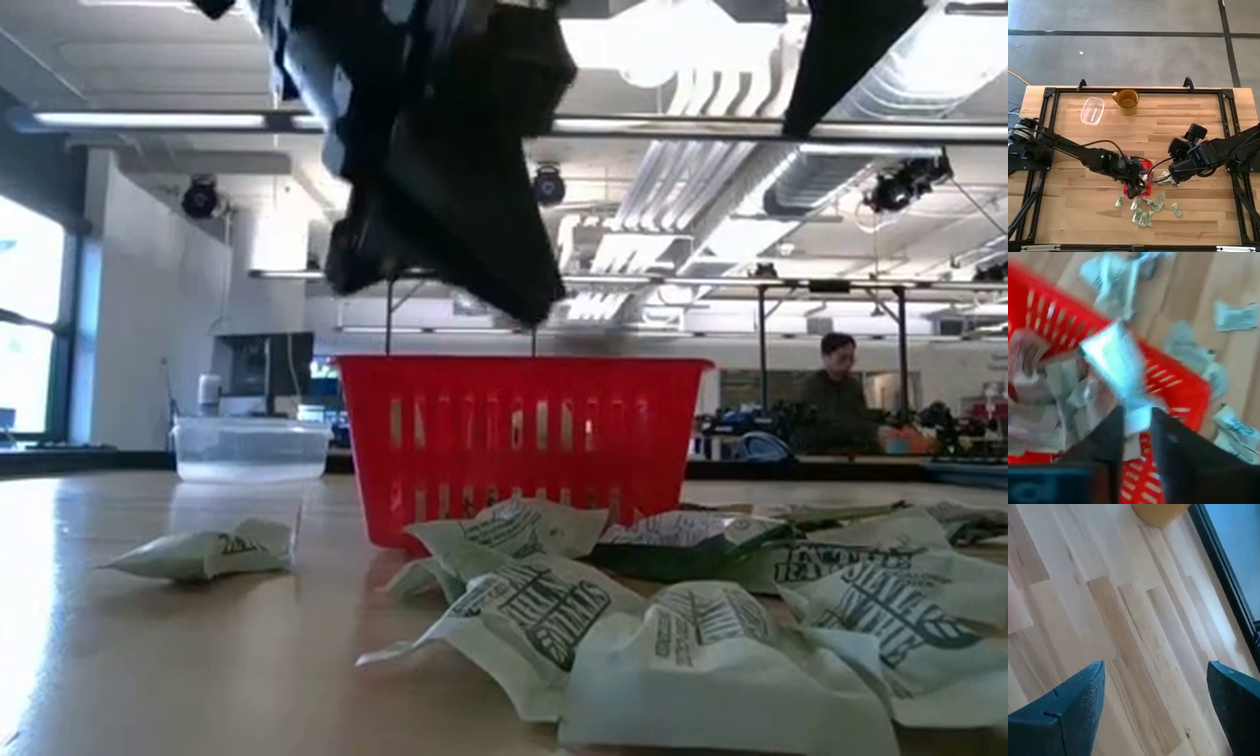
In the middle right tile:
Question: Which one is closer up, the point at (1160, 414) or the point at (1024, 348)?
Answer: the point at (1160, 414)

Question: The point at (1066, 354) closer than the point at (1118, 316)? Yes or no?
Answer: yes

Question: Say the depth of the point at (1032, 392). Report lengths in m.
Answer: 0.153 meters

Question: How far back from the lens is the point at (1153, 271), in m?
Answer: 0.226 meters

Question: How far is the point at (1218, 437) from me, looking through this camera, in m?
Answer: 0.217 meters

